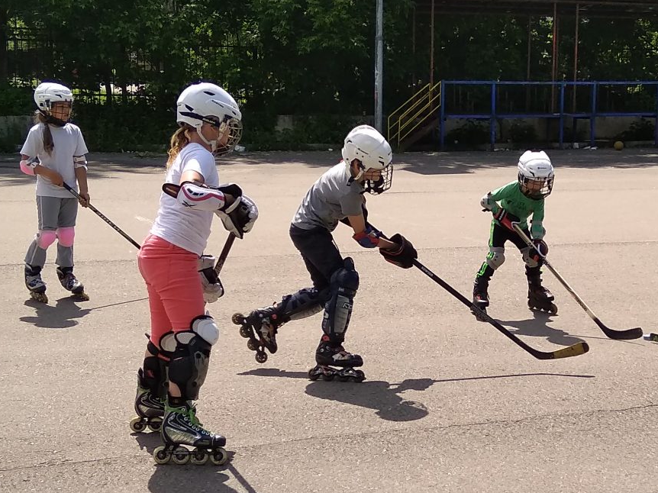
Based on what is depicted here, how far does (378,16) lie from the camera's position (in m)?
24.6

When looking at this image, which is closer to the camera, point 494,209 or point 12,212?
point 494,209

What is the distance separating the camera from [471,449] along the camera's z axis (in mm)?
6187

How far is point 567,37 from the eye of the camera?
96.9 feet

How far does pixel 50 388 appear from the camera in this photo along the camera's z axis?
741cm

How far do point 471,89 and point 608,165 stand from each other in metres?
5.86

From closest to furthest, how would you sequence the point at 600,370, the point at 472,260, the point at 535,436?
the point at 535,436
the point at 600,370
the point at 472,260

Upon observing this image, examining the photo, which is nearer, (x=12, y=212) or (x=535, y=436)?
(x=535, y=436)

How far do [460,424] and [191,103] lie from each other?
2303 mm

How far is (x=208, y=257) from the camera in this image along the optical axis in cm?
623

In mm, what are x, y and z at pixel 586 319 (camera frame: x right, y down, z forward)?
(2048, 579, 9333)

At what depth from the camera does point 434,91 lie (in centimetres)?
2668

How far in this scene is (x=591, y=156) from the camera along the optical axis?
973 inches

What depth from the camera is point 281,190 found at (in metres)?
18.3

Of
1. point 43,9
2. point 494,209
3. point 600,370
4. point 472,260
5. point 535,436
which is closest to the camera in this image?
point 535,436

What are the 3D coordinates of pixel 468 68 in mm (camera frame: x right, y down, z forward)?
(3361, -4279, 28597)

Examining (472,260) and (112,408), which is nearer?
(112,408)

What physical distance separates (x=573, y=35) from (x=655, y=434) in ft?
78.1

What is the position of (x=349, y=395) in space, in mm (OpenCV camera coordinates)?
(132, 910, 7255)

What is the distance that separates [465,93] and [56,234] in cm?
1861

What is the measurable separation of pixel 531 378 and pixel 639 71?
2391 cm

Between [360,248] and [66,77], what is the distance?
15745 mm

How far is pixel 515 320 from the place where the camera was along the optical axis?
9.33m
